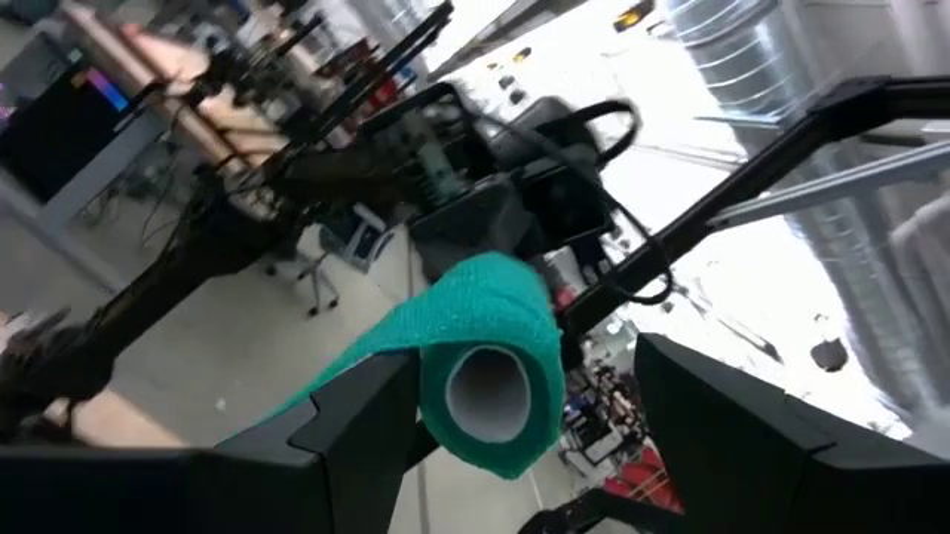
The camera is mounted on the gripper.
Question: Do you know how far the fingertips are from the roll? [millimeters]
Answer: About 13 millimetres.

